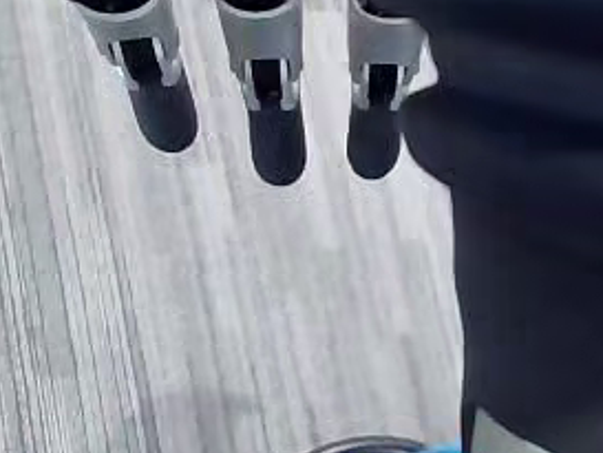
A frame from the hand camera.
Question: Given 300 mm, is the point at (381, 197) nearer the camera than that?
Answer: no

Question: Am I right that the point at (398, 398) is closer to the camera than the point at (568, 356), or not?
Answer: no

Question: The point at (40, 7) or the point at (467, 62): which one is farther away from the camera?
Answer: the point at (40, 7)

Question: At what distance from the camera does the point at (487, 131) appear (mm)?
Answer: 62 mm

